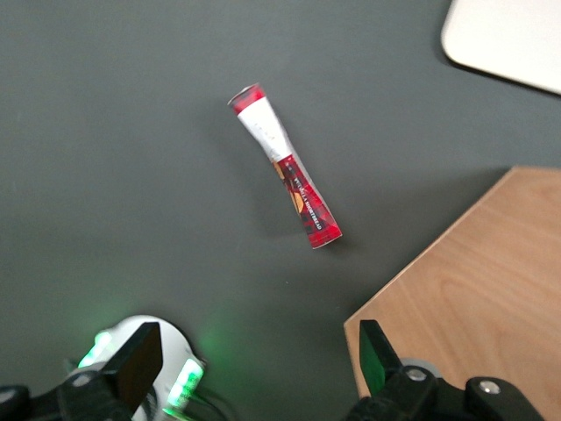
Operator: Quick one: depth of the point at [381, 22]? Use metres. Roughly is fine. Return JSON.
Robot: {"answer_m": 0.46}
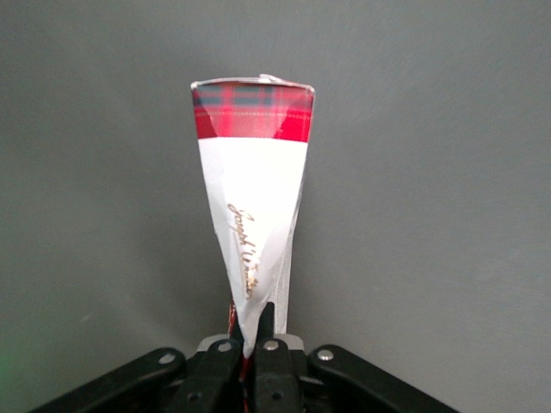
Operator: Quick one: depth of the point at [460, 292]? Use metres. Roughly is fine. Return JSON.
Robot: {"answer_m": 0.26}
